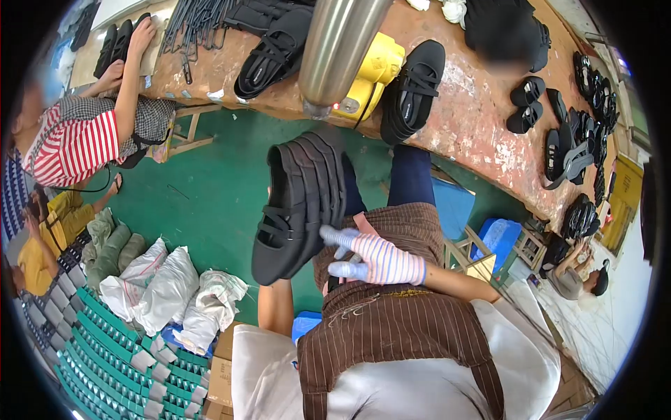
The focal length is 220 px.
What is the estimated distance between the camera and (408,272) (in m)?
0.280

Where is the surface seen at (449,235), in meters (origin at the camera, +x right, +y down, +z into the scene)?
(0.521, 0.106, 0.832)

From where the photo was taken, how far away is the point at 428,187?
0.619m

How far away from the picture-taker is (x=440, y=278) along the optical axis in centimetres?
27.8

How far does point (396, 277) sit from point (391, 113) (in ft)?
1.203

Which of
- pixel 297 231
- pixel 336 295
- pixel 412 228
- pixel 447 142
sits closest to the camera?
pixel 297 231

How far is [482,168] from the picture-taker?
57.6cm

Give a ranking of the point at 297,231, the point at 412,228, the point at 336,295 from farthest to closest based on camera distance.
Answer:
1. the point at 412,228
2. the point at 336,295
3. the point at 297,231

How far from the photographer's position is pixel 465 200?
2.643ft

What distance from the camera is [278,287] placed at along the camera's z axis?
384 mm

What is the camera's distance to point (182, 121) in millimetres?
1035

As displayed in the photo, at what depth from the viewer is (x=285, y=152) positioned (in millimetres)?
309

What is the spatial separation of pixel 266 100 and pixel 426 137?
17.32 inches

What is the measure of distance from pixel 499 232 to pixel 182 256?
2.742m

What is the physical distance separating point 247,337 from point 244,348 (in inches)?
0.92

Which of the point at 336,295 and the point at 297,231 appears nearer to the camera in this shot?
the point at 297,231

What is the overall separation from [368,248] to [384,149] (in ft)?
3.500

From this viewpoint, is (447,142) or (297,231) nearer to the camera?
(297,231)

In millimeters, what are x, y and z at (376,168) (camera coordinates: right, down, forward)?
(291, -265, 1294)

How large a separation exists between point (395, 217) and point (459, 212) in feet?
1.543

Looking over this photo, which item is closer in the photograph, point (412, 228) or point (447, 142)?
point (412, 228)

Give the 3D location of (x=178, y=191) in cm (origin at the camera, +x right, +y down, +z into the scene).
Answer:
(-110.2, -14.5, 126.8)

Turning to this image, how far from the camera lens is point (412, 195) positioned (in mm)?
609
